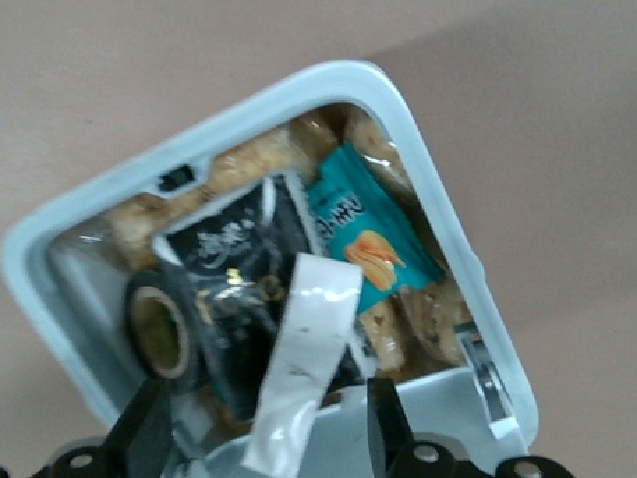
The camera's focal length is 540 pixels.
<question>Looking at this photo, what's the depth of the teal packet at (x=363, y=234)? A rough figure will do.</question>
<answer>Somewhere near 19 cm.</answer>
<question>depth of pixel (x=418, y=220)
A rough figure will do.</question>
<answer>It's roughly 19 cm from the lens.</answer>
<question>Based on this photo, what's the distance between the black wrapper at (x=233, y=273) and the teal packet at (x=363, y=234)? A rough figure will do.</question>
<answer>About 5 cm, straight-line.</answer>
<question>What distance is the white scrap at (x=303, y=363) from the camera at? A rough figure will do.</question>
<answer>Approximately 19 cm.</answer>
